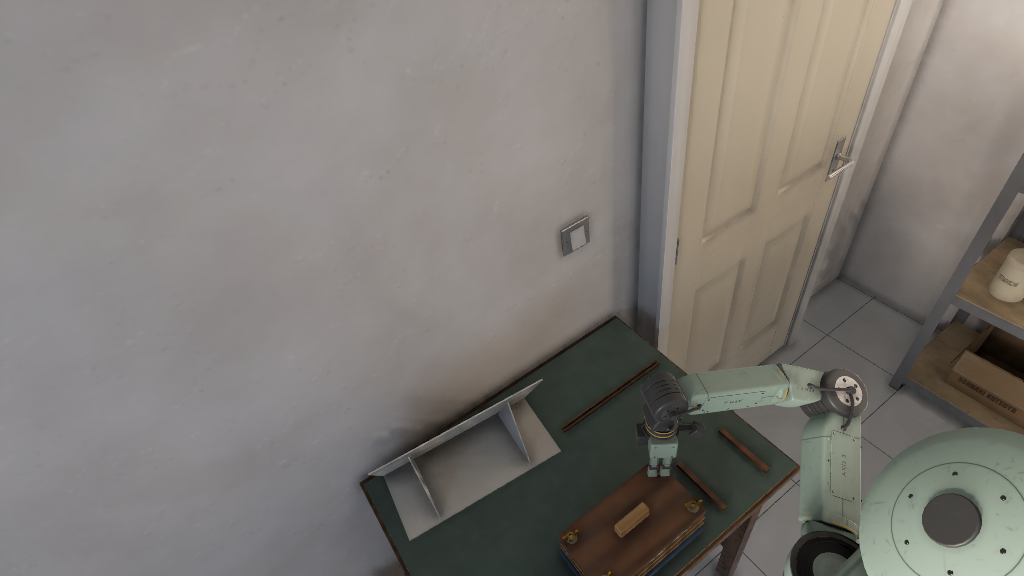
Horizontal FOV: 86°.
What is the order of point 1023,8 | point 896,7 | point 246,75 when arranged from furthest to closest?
point 1023,8
point 896,7
point 246,75

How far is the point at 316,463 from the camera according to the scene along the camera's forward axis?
1.300 meters

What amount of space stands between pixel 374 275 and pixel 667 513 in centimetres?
77.7

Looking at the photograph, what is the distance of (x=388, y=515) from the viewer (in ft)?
4.395

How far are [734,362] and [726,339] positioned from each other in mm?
223

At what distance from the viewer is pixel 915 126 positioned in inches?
83.04

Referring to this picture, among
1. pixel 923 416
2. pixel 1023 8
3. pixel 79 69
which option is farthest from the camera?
pixel 923 416

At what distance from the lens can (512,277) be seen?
1346mm

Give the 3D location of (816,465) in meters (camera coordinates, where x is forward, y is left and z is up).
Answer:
(1.009, -0.560, -0.326)

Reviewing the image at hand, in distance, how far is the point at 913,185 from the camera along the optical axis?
2223 millimetres

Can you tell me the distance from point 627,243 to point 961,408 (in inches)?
61.81

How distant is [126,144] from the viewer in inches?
29.42

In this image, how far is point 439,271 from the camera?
3.930ft

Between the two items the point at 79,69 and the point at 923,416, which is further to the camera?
the point at 923,416

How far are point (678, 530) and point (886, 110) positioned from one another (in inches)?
71.68

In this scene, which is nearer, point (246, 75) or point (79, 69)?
point (79, 69)

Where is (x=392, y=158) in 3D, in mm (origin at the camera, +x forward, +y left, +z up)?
(987, 215, 233)

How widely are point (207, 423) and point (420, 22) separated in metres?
0.840

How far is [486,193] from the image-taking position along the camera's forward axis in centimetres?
115.6

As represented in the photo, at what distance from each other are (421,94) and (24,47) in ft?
1.706

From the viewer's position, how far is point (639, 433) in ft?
3.567

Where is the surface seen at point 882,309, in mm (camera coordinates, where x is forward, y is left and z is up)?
(2558, -1726, -100)
